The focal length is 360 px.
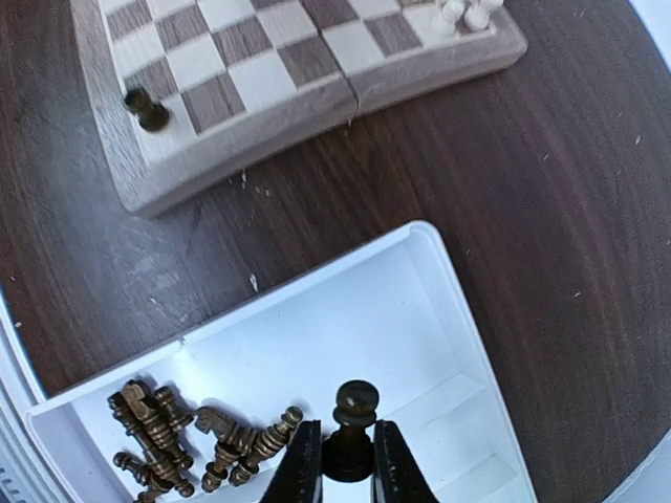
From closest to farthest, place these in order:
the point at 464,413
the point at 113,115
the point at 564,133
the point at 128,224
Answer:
the point at 113,115
the point at 128,224
the point at 464,413
the point at 564,133

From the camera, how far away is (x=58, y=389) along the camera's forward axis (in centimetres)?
18.0

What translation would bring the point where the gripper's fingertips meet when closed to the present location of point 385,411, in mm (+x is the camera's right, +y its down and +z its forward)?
(26, 46, 113)

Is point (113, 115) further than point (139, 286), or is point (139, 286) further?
point (139, 286)

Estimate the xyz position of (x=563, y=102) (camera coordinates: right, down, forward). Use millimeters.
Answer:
(182, -120, 234)

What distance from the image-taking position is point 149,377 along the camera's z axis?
7.34 inches

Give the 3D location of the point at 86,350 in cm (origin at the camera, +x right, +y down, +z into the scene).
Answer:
(-16.6, 6.6, 18.5)

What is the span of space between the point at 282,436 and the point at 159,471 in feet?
0.277

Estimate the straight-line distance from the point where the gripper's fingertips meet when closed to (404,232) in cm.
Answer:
10.4

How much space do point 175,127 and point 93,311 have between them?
0.126 meters

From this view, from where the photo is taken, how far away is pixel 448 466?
21.0 centimetres

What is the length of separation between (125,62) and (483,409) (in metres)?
0.311

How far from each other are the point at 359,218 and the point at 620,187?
23.7 centimetres

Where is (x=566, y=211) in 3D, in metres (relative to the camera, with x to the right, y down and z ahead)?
(0.170, -0.029, 0.231)

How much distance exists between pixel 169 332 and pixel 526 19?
0.364 metres

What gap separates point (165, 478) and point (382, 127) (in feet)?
0.852

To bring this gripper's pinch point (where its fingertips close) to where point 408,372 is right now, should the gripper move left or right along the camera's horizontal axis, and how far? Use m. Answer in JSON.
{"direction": "right", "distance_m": 0.040}

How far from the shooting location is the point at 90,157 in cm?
18.8

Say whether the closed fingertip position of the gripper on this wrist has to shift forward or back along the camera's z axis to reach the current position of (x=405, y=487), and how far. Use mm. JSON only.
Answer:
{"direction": "back", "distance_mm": 31}

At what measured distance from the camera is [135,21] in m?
0.169

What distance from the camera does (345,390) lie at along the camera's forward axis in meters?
0.082

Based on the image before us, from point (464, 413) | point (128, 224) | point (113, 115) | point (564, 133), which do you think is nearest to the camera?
point (113, 115)

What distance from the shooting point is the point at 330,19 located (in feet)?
0.605

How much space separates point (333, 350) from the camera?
20.2 cm

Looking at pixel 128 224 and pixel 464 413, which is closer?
pixel 128 224

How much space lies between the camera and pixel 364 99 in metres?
0.186

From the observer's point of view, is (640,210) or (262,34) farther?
(640,210)
